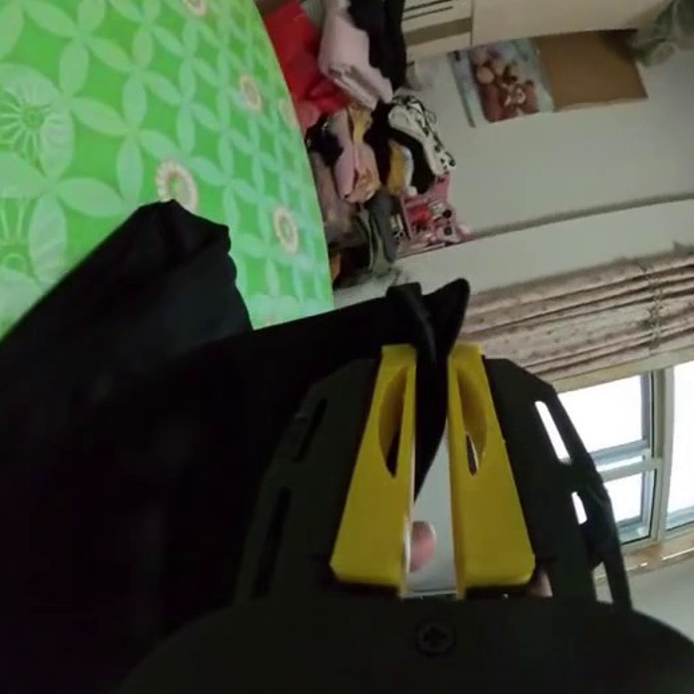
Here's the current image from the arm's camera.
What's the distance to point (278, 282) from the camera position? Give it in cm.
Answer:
48.6 centimetres
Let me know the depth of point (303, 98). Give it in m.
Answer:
1.013 metres
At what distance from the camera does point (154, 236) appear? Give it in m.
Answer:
0.266 metres
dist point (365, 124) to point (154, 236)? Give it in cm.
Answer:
129.6 centimetres
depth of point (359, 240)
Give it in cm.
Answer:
154.1 centimetres
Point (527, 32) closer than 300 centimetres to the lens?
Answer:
Yep
